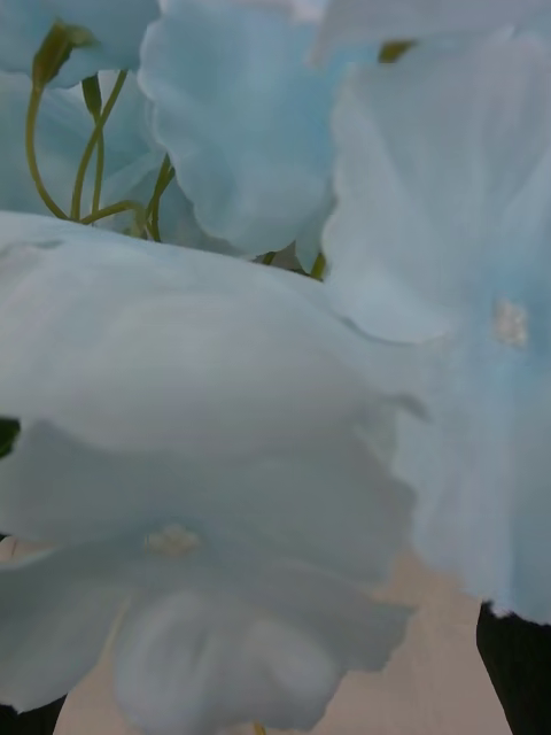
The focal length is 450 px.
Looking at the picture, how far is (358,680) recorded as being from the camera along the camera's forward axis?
142 millimetres

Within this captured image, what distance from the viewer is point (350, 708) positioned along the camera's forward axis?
142 mm

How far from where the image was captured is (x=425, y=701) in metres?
0.14

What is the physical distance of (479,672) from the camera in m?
0.14

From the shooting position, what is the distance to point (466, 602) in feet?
0.45

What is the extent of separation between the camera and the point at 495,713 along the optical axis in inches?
5.43

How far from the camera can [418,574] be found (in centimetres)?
13.8

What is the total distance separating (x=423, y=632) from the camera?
0.14m

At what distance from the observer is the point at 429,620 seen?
0.454 ft
